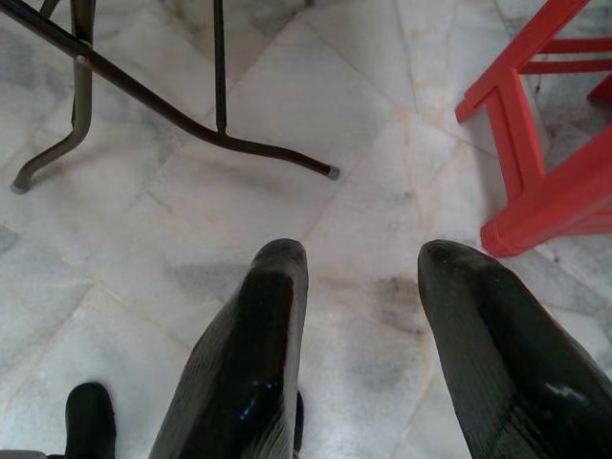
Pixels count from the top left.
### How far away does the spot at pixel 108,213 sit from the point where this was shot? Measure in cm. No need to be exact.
Approx. 77 cm

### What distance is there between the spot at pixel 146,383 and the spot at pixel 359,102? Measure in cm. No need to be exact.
Approx. 69 cm

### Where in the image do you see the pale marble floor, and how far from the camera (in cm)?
316,124, 84 cm

